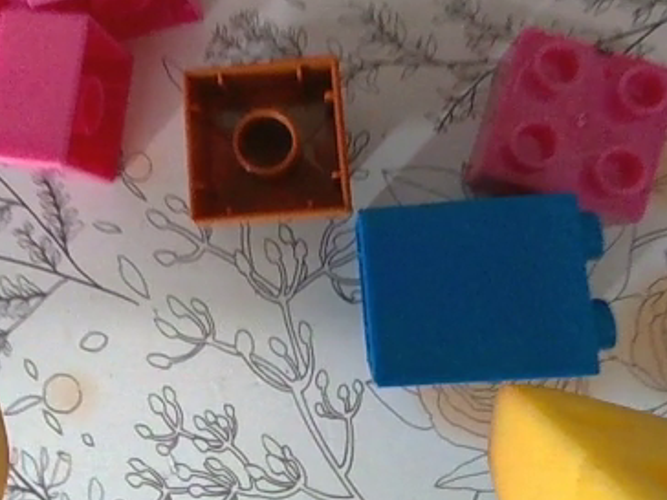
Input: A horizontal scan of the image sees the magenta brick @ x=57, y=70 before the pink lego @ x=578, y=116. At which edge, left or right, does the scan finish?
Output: Right
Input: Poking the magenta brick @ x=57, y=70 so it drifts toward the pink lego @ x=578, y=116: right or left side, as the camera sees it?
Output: Left
